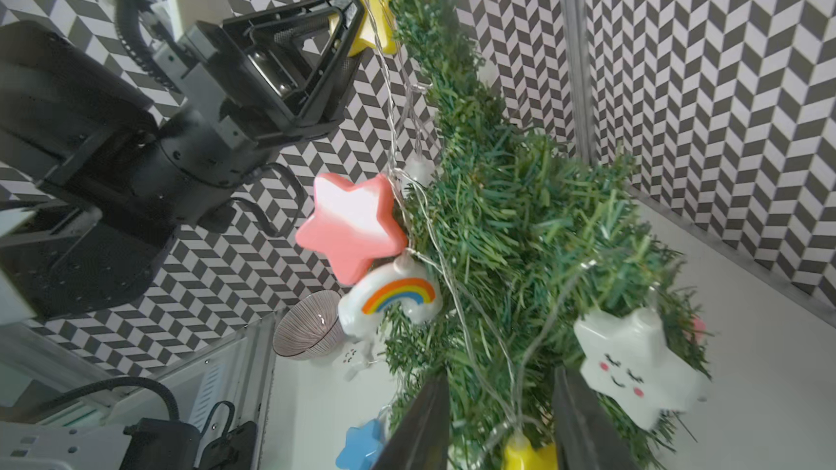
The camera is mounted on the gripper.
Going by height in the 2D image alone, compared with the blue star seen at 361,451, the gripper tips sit higher.
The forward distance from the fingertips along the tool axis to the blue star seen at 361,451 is 18 cm.
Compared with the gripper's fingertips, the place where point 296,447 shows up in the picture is lower.
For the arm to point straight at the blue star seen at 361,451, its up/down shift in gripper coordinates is 37 cm down.
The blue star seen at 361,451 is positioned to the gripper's left.
